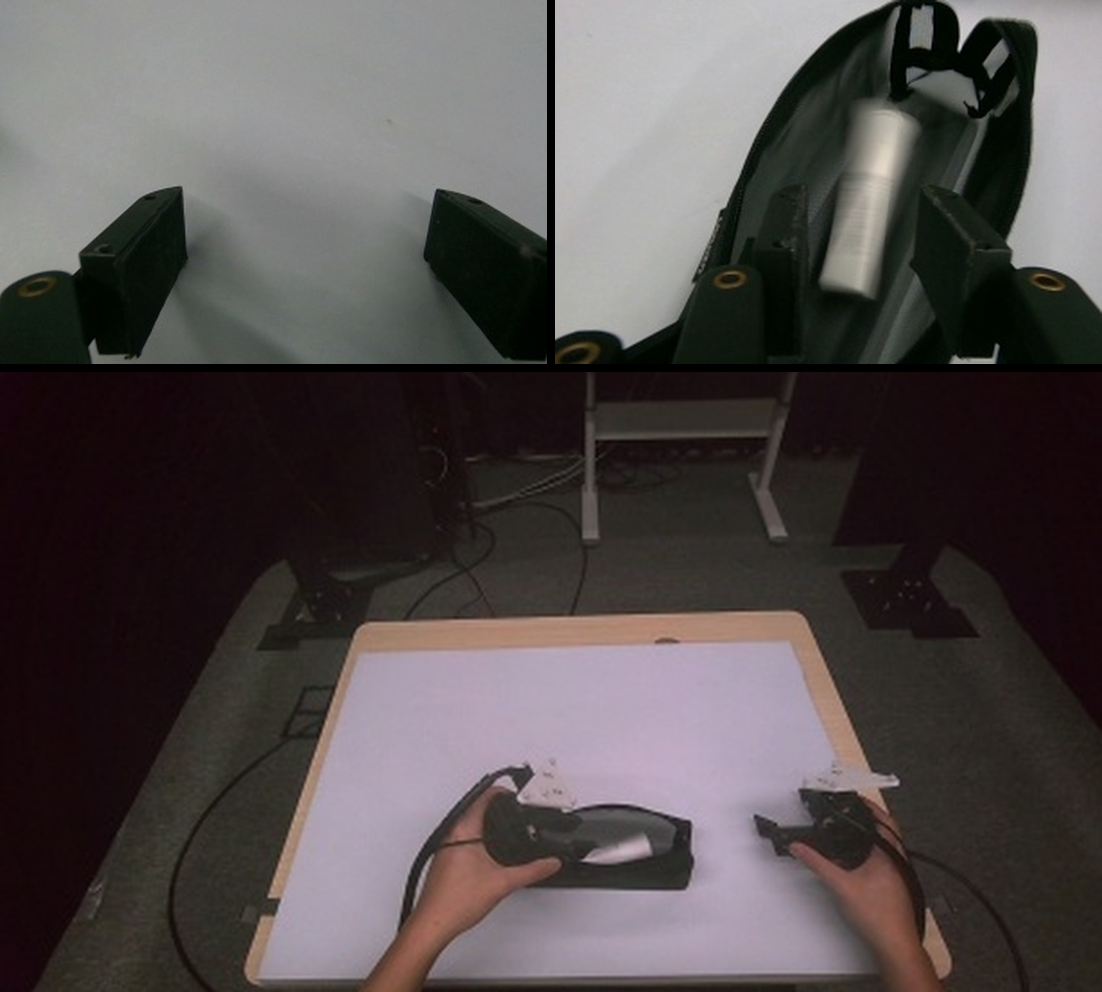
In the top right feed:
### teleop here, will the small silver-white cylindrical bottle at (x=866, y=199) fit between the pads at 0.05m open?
Yes

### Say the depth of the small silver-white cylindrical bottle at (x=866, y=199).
18.7cm

